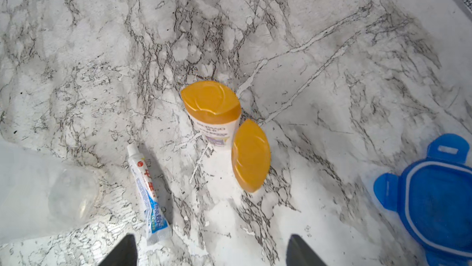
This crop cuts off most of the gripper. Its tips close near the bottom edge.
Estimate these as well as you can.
Question: How far must I translate sideways so my jaws align with the loose blue lid at (450, 209)? I need it in cm.
Answer: right 22.7 centimetres

Question: In gripper coordinates, how is the bottles at (213, 109) offset from the fingertips? I need it in cm.
Answer: left 0.1 centimetres; up 3.0 centimetres; forward 7.0 centimetres

Question: Tool tip moves 21 centimetres along its heading. Still short of the loose blue lid at (450, 209) afterwards? (yes/no)
Answer: no

